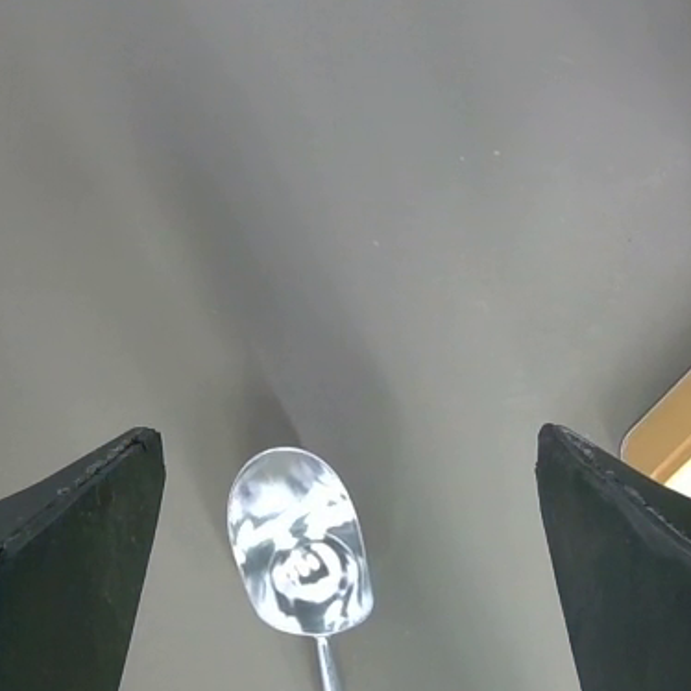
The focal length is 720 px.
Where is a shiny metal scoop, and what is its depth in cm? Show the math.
Position in the image: (292, 529)
Endpoints: (252, 601), (366, 568)
Size in pixels = sqrt((366 - 252)^2 + (601 - 568)^2) = 119 px
Physical size ≈ 5.5 cm
Depth = focal length * physical size / size in pixels = 720 * 5.5 / 119 = 33.3 cm
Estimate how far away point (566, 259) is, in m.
0.317
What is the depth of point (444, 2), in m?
0.297
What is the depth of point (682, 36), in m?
0.288
